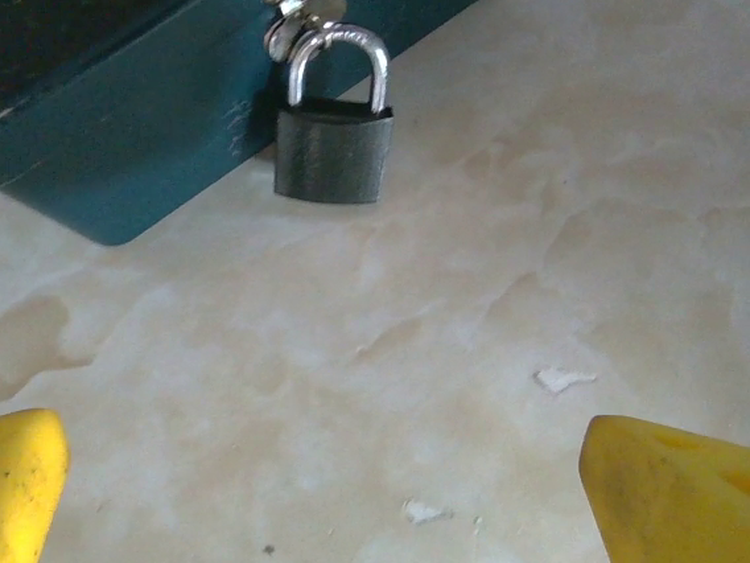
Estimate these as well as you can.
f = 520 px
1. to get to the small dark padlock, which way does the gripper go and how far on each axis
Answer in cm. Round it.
0 right, 4 up, 7 forward
